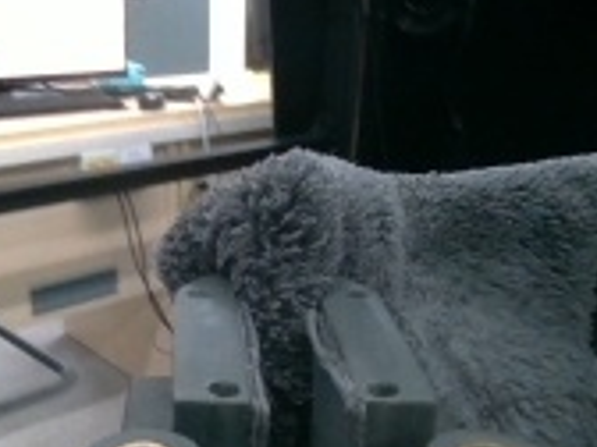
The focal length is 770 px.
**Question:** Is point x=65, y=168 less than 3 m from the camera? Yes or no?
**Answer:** yes

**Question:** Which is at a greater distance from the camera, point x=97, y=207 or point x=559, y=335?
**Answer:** point x=97, y=207

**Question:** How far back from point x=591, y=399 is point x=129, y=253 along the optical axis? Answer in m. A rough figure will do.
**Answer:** around 1.5 m

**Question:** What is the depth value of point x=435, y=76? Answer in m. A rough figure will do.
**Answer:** around 1.6 m

